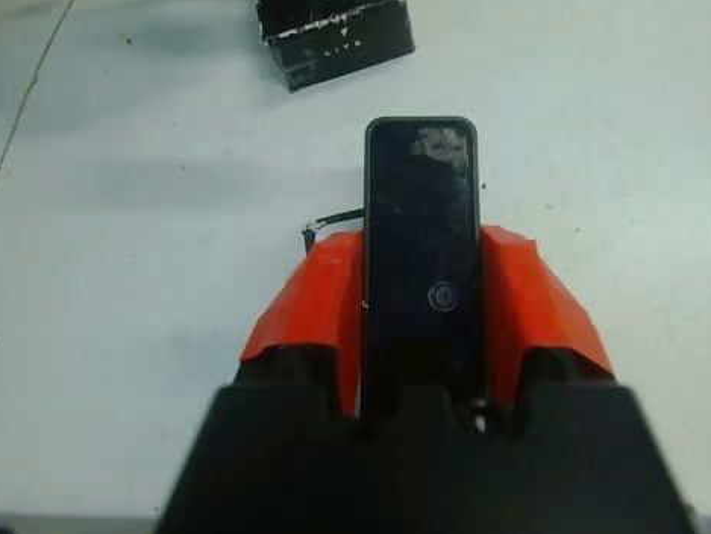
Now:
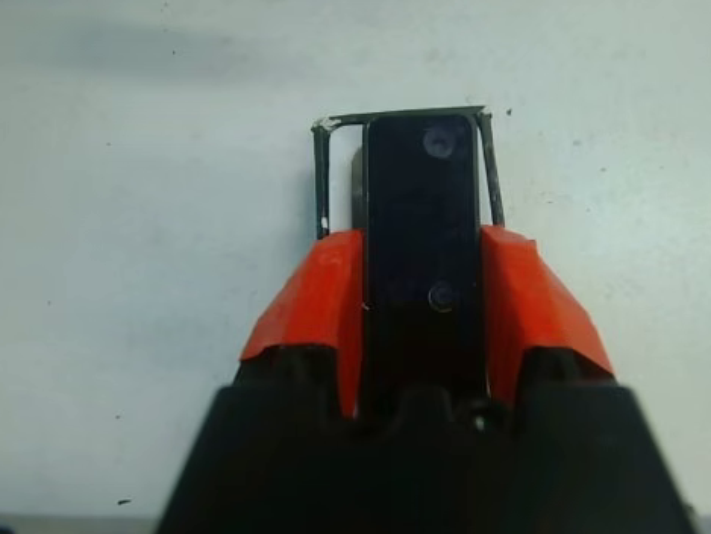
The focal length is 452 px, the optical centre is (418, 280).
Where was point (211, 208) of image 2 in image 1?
[223, 305]
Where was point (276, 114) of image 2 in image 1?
[275, 213]
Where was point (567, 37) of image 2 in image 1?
[530, 110]
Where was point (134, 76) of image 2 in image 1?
[149, 193]
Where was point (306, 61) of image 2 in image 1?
[298, 161]
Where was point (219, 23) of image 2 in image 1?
[219, 137]
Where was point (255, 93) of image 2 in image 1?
[255, 196]
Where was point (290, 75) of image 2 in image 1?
[284, 175]
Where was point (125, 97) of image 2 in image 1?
[143, 213]
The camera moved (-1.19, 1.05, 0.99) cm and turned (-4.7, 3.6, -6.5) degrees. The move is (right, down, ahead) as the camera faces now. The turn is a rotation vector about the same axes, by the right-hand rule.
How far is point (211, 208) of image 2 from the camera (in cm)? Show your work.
In image 1: (223, 305)
Lens distortion: small
Without the rotation = (223, 305) rotated by (4.7, -3.6, 6.5) degrees = (189, 244)
Parallax in y = 244 - 208 = 36 px
Pixels from centre = 244 - 280 = -36 px
Depth = (focal length * move down - pixels from centre * move ahead) / parallax = (452 * 1.05 - (-36) * 0.99) / 36 = (474.6 - (-35.64)) / 36 = 510.24 / 36 = 14.2 cm
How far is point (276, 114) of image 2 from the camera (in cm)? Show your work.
In image 1: (275, 213)
Lens distortion: small
Without the rotation = (275, 213) rotated by (4.7, -3.6, 6.5) degrees = (251, 155)
Parallax in y = 155 - 114 = 41 px
Pixels from centre = 155 - 280 = -125 px
Depth = (focal length * move down - pixels from centre * move ahead) / parallax = (452 * 1.05 - (-125) * 0.99) / 41 = (474.6 - (-123.75)) / 41 = 598.35 / 41 = 14.6 cm
